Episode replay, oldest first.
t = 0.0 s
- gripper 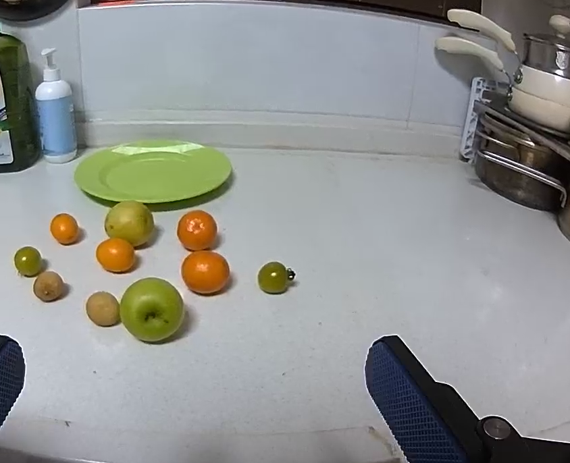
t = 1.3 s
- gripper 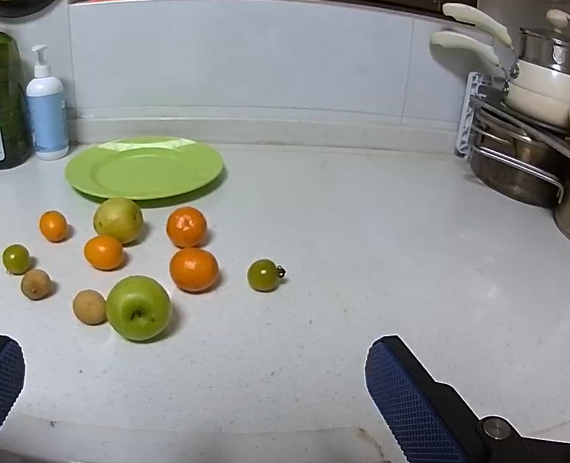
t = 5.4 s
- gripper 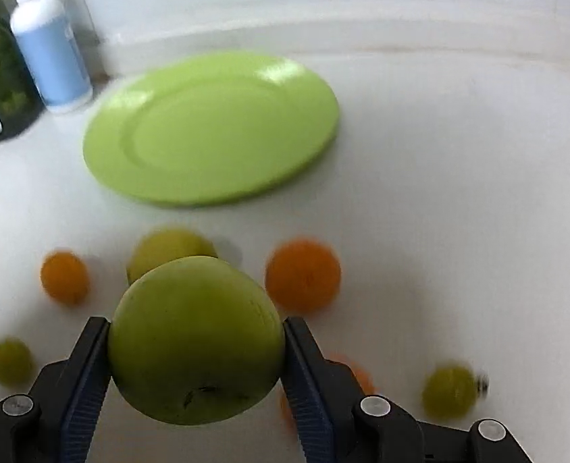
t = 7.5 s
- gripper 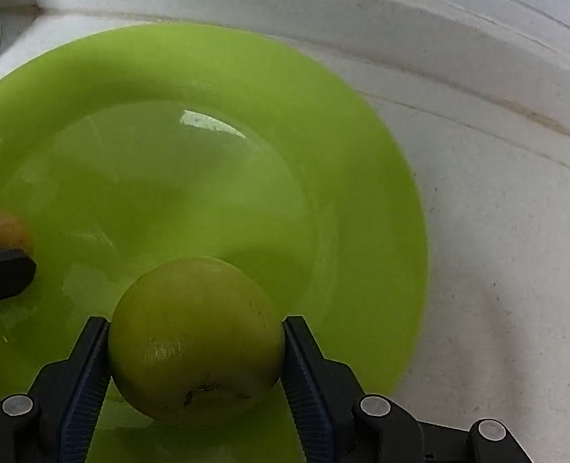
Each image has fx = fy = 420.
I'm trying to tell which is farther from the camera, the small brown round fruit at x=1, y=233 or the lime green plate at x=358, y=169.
The lime green plate.
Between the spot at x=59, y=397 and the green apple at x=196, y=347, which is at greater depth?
The green apple at x=196, y=347.
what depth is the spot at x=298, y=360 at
0.099 metres.
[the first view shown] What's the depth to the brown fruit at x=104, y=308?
0.309 metres.
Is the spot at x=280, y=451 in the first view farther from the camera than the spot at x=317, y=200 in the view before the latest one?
No.
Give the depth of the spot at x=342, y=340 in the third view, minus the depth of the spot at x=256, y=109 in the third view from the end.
-0.475 metres.
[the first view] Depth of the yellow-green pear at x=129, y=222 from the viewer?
0.396 metres.
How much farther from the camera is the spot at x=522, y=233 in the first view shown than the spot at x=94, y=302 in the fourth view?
0.404 metres.
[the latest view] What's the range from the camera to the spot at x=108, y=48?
0.183 metres.
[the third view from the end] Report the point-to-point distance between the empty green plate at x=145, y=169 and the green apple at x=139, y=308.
0.339 metres.
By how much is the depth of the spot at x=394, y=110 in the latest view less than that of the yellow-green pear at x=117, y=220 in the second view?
0.178 metres.
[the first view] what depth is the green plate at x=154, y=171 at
0.584 metres.
